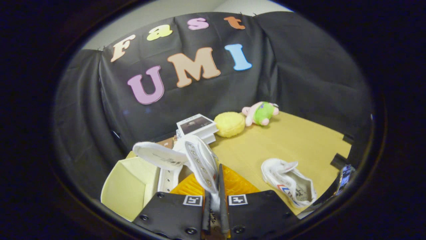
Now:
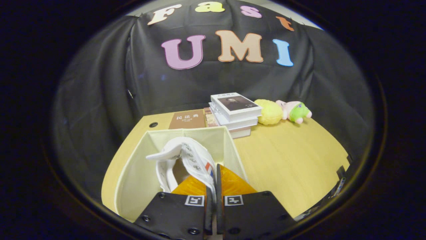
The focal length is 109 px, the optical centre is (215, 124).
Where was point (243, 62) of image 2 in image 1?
[201, 80]
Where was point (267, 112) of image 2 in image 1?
[224, 125]
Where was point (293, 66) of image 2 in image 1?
[252, 67]
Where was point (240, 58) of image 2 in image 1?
[197, 78]
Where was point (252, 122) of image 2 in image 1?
[209, 140]
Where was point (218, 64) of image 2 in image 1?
[179, 90]
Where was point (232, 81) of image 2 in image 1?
[196, 102]
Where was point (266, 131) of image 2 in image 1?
[229, 143]
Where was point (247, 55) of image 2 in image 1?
[203, 73]
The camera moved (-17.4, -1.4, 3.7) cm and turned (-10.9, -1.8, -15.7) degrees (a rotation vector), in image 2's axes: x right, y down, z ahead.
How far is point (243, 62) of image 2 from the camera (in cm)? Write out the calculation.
Match in image 1: (201, 80)
Lens distortion: too large to triangulate
Estimated depth ≈ 68.1 cm
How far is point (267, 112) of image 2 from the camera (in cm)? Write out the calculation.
Match in image 1: (224, 125)
Lens distortion: too large to triangulate
Estimated depth ≈ 47.4 cm
